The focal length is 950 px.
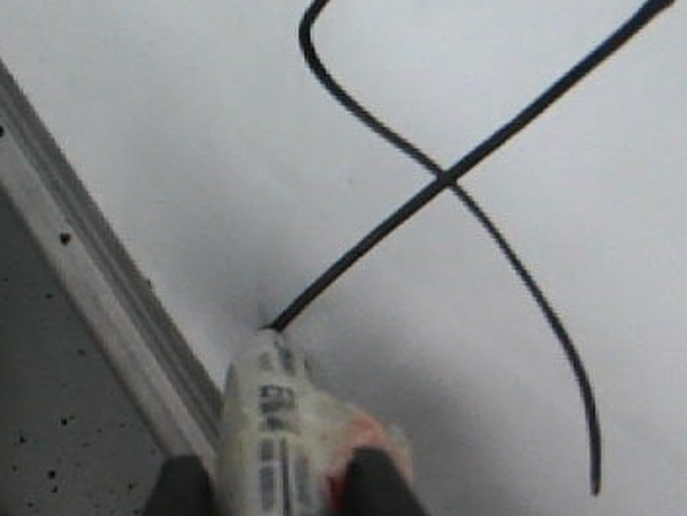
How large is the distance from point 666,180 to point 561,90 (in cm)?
2.3

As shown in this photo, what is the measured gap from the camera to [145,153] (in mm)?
210

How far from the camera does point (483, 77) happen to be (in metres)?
0.172

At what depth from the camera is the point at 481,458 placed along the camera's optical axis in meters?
0.182

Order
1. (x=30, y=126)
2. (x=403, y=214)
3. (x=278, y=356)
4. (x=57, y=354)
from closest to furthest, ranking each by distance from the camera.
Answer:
(x=278, y=356) → (x=403, y=214) → (x=30, y=126) → (x=57, y=354)

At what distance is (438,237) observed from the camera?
18.0cm

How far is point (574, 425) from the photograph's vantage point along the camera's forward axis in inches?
6.81

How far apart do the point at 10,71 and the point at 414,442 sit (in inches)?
5.10

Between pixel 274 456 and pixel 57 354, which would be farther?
pixel 57 354

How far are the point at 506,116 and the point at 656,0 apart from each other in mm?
30

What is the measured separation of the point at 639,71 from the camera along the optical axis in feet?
0.524

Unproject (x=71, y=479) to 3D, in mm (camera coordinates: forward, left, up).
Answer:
(1066, 309, -251)

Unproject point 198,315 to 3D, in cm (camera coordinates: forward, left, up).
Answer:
(20.9, 3.2, -1.3)

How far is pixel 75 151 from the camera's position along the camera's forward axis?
220mm

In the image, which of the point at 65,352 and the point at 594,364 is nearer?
the point at 594,364

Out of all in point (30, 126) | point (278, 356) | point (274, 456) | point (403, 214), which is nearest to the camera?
point (274, 456)

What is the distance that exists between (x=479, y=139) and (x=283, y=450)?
79mm

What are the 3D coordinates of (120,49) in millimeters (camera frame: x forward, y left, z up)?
(209, 49, 46)

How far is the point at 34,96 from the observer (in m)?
0.224

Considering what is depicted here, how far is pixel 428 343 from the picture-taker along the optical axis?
18.4 centimetres

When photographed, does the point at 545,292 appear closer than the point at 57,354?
Yes

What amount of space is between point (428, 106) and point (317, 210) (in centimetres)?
3.1

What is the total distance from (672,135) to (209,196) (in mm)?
93
